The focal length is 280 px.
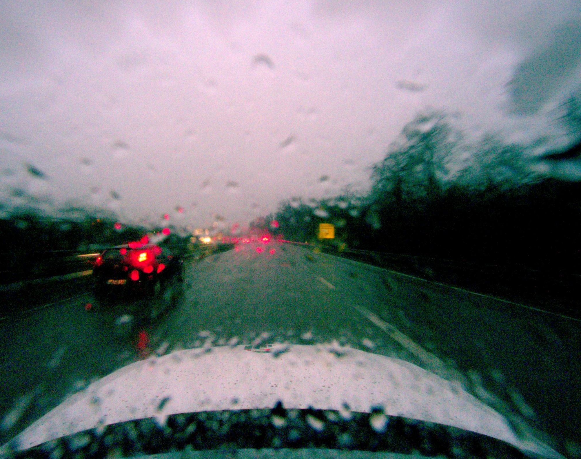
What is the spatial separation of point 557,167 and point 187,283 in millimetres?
33456

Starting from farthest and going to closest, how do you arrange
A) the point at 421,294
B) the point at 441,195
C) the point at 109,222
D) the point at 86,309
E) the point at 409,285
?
the point at 441,195 > the point at 109,222 > the point at 409,285 > the point at 421,294 > the point at 86,309

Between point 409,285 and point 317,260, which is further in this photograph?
point 317,260

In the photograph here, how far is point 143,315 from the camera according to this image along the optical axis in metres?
5.43

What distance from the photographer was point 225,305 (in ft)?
21.4

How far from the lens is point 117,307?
5479 millimetres

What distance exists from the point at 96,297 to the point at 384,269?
42.4ft

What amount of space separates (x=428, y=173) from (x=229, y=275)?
3421 cm

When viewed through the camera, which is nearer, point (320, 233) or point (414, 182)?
point (414, 182)

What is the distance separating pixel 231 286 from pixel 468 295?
6.85 m

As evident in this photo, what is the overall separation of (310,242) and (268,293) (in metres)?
36.6

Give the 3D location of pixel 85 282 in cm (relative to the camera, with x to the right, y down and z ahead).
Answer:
(-420, 106, 533)

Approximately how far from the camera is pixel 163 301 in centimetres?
646

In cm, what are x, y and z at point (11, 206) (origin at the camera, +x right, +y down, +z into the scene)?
(-2525, -206, 2317)

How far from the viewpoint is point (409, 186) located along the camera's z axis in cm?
3724

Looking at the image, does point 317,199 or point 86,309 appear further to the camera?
point 317,199

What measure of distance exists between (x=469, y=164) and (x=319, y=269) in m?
24.7

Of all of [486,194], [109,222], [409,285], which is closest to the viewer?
[409,285]

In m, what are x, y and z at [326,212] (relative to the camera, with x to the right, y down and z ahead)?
(5.42, -2.54, 44.23)

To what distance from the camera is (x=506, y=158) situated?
40680 millimetres

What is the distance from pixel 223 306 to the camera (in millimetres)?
6336

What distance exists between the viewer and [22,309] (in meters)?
5.12

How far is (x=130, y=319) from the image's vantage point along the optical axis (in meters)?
5.19
